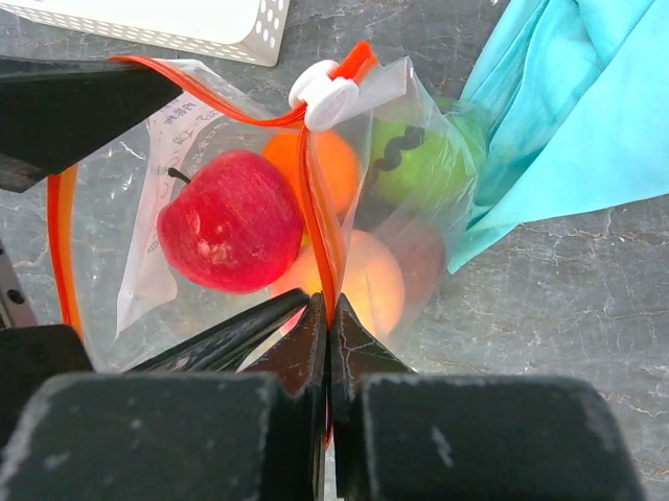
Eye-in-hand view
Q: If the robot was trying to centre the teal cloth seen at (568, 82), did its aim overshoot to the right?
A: no
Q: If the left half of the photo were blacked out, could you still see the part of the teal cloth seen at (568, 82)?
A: yes
